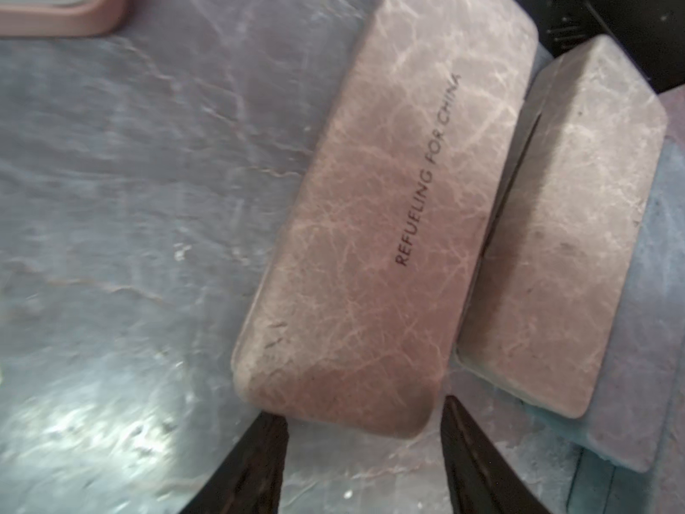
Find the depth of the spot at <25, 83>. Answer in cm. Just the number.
9.1
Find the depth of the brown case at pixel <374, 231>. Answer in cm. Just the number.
8.8
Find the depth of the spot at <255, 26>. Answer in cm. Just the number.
11.1
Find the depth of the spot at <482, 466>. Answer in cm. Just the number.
6.7
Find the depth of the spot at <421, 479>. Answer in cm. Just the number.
13.3
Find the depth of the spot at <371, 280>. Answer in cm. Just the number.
8.7
